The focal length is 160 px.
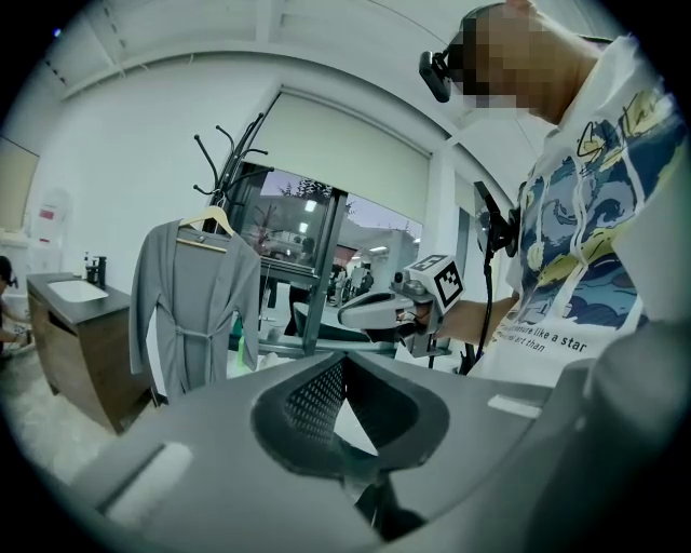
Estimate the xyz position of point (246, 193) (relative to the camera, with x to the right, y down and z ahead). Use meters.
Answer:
(-0.691, -0.559, 0.969)

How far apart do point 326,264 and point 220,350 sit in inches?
30.01

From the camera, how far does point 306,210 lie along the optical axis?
1094mm

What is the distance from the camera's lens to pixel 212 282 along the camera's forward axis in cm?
45.0

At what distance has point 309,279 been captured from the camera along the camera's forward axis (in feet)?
3.48

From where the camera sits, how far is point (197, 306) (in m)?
0.43

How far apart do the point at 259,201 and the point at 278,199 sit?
131 mm

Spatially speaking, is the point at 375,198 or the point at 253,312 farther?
the point at 375,198

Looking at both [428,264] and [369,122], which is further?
[369,122]

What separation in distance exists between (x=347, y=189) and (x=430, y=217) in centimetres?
71.6

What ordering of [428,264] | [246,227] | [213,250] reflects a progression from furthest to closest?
[246,227], [213,250], [428,264]

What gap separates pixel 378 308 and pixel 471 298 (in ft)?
6.24

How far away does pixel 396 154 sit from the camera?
3.719 ft

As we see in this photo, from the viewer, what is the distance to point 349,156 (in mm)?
1015

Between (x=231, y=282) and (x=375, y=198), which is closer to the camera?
(x=231, y=282)

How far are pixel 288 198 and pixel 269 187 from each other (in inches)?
6.46

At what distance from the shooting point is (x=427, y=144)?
44.92 inches

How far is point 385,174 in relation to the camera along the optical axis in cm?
111.4

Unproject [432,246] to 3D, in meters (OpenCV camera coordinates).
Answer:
(0.667, -0.210, 1.166)

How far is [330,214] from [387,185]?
48.8 cm

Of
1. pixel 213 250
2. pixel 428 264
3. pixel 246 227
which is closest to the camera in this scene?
pixel 428 264

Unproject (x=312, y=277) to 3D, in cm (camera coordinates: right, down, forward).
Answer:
(-22.3, 2.0, 107.5)

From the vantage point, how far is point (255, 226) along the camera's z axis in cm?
102.3
